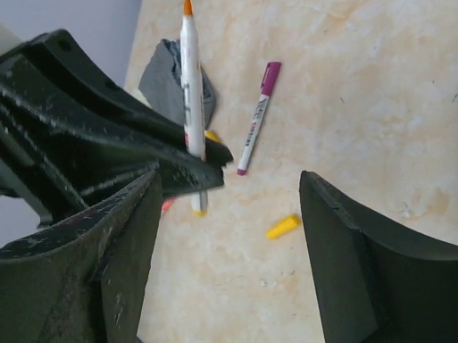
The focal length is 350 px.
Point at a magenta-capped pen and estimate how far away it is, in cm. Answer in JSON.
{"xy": [273, 66], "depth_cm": 40.9}
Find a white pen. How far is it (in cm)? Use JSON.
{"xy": [192, 86], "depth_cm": 16.8}
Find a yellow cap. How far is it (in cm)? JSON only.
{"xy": [287, 224], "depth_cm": 34.6}
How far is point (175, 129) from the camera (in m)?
0.199
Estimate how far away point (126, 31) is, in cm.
86.2
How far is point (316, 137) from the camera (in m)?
0.353
